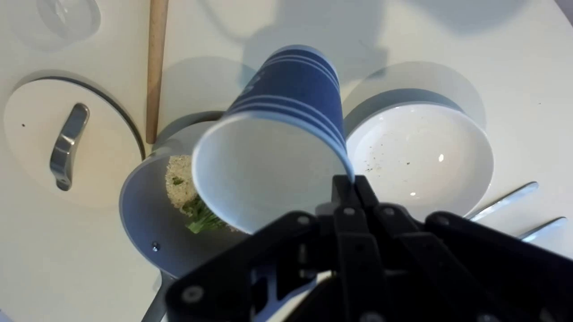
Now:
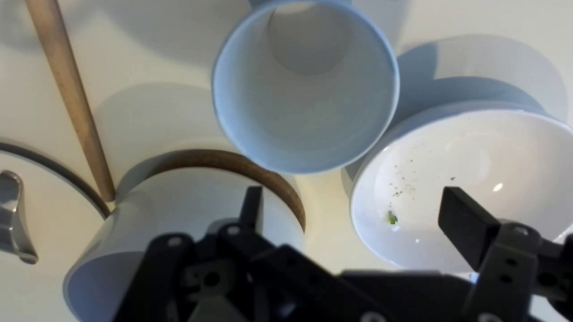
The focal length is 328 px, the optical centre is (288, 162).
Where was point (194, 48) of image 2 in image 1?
[250, 38]
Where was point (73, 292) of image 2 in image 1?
[127, 189]
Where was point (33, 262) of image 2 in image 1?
[67, 188]
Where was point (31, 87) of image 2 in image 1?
[124, 44]
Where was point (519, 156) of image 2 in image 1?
[453, 152]
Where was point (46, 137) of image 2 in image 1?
[119, 84]
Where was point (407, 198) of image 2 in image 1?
[375, 174]
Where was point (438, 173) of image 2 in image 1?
[399, 158]
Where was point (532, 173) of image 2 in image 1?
[460, 165]
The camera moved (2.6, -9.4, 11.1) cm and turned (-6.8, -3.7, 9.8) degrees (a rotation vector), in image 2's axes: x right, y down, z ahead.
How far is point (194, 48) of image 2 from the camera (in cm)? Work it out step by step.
Same point in image 1: (250, 38)
Lens distortion: small
With the camera's turn undone = (250, 38) rotated by (6.8, 3.7, -9.8) degrees = (245, 0)
Parallax in x = 245 - 194 = 51 px
Pixels from centre = 245 - 288 = -43 px
Depth = (focal length * move right - pixels from centre * move ahead) / parallax = (328 * 2.6 - (-43) * 11.1) / 51 = (852.8 - (-477.3)) / 51 = 1330.1 / 51 = 26.1 cm
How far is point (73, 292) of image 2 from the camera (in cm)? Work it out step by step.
Same point in image 1: (127, 189)
Lens distortion: small
With the camera's turn undone = (127, 189) rotated by (6.8, 3.7, -9.8) degrees = (157, 174)
Parallax in y = 174 - 292 = -118 px
Pixels from centre = 174 - 162 = 12 px
Depth = (focal length * move down - pixels from centre * move ahead) / parallax = (328 * (-9.4) - 12 * 11.1) / (-118) = (-3083.2 - 133.2) / (-118) = -3216.4 / (-118) = 27.3 cm
